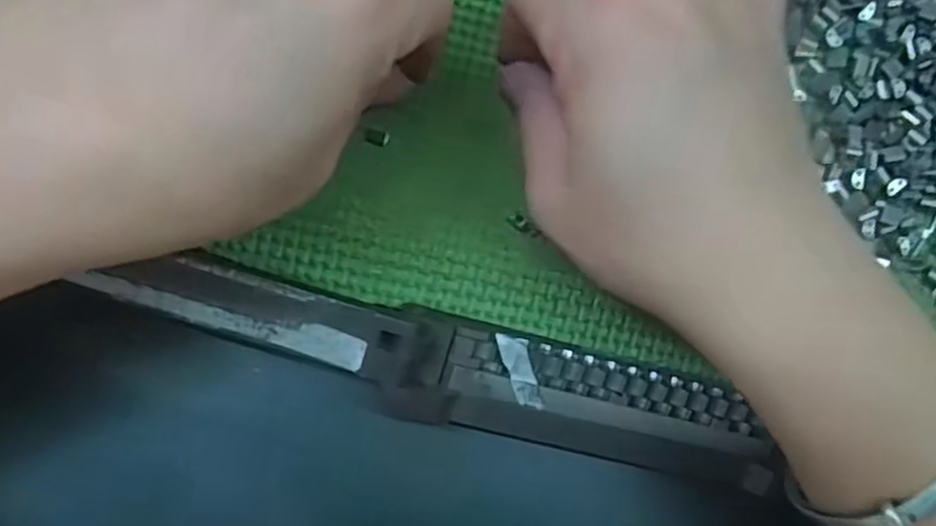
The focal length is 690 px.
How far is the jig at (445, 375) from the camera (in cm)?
20.9
